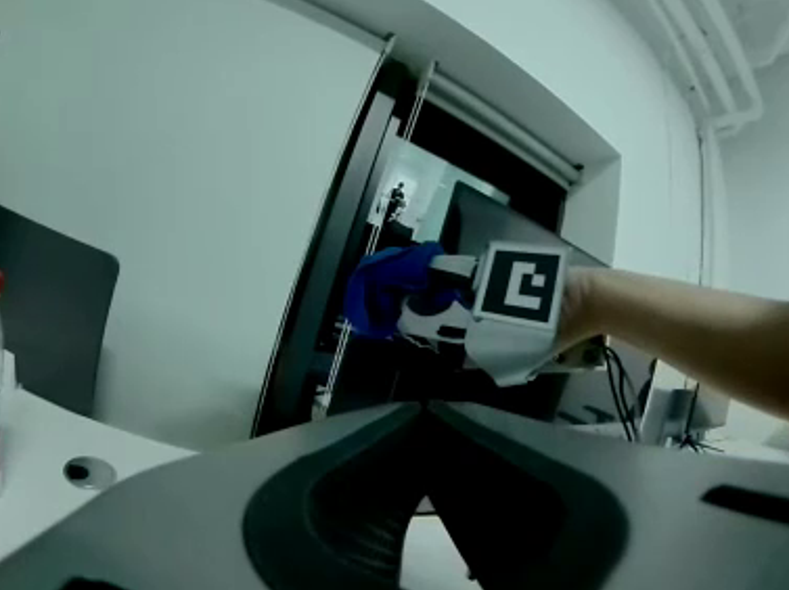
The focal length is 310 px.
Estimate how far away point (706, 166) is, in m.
1.561
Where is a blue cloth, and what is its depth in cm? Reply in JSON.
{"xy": [392, 277], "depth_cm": 28.4}
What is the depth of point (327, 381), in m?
0.732
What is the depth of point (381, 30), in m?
0.752
